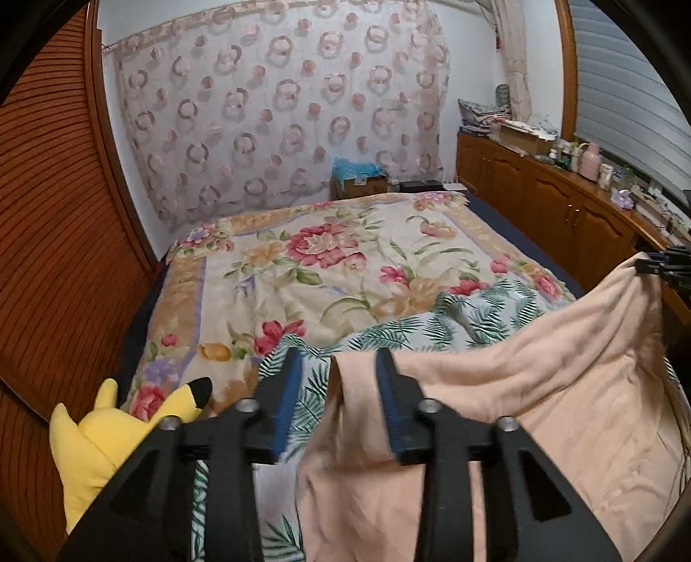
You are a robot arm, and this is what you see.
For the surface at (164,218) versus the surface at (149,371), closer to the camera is the surface at (149,371).
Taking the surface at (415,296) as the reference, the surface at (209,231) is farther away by 0.32 meters.
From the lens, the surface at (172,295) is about 0.70 meters away.
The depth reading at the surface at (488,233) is 0.94 meters.
